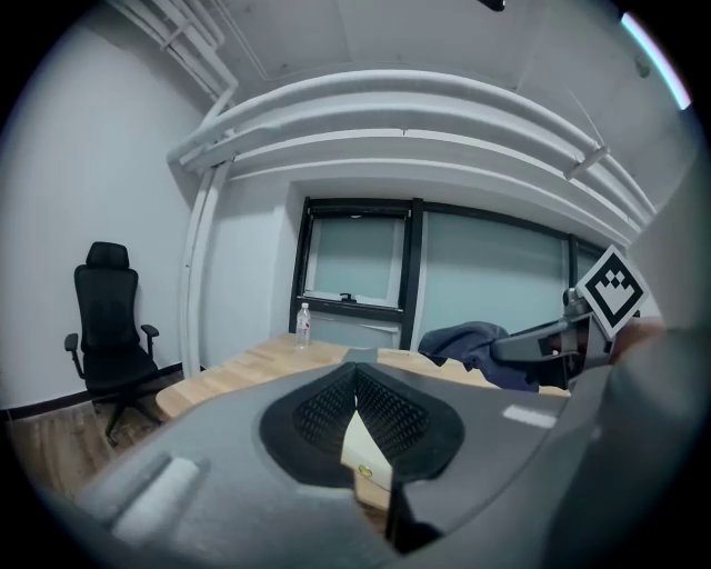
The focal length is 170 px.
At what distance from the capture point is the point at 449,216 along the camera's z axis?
123.0 cm

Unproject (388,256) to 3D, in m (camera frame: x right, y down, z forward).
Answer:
(0.264, -0.200, 1.306)

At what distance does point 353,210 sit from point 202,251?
4.103 feet

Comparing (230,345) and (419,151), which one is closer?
(419,151)

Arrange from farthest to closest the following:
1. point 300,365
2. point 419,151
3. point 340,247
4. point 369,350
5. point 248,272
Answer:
point 340,247
point 248,272
point 419,151
point 369,350
point 300,365

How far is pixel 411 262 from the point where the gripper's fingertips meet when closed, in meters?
1.15

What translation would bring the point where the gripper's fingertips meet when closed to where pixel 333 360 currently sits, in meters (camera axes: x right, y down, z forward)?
(-0.102, 0.301, 0.596)

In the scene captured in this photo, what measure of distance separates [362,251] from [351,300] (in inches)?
15.88

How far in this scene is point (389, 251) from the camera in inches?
51.36

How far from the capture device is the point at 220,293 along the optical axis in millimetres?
1194

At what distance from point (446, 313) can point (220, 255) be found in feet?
6.32

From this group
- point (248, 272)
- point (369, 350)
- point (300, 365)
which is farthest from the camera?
point (248, 272)

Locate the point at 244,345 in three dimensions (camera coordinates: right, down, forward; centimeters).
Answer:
(-84.9, 49.4, 111.9)

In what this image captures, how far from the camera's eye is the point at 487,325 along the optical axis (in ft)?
0.61

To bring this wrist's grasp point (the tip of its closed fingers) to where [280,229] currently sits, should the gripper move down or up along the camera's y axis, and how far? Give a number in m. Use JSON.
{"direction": "up", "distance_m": 0.416}

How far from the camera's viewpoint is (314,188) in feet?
3.94

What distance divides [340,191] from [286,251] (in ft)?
2.06

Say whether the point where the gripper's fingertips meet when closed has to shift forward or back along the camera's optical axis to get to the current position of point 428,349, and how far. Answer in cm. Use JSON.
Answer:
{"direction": "forward", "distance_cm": 11.3}

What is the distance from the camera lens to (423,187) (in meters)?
1.01

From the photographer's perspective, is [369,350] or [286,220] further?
[286,220]

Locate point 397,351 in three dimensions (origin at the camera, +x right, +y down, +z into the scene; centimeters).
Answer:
(23.8, 39.7, 88.9)

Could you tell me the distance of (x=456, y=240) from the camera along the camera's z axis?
3.983ft

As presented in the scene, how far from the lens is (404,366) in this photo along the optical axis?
0.71 m

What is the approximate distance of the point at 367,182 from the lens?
3.510ft

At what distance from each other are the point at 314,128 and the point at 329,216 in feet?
2.21

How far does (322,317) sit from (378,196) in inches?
42.63

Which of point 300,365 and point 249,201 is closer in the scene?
point 300,365
